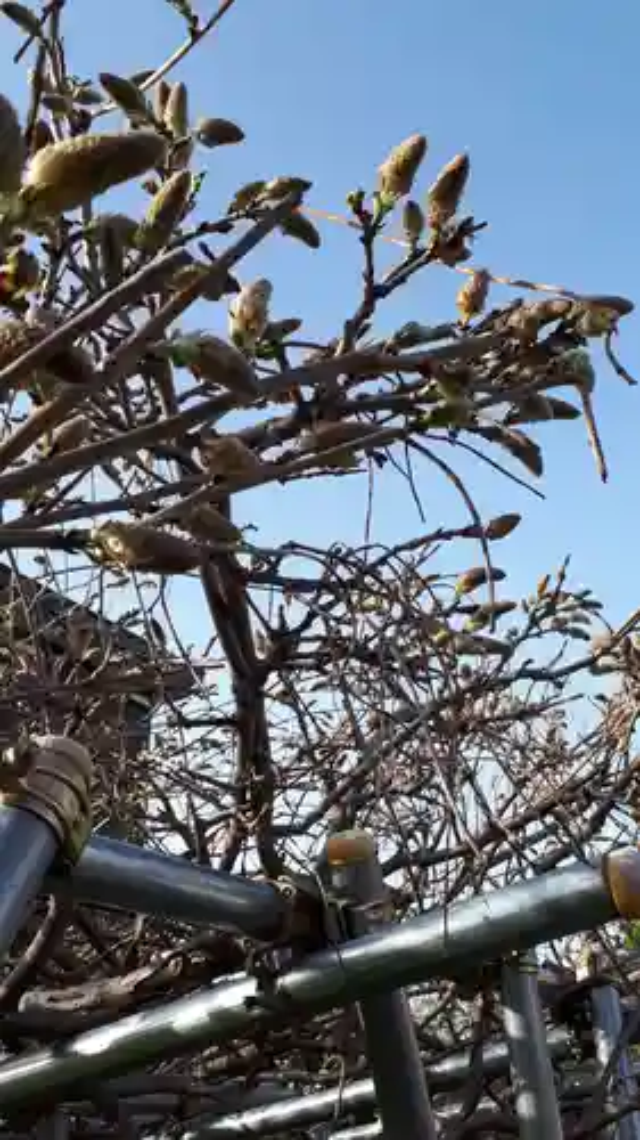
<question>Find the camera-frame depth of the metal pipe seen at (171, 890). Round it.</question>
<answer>~1.7 meters</answer>
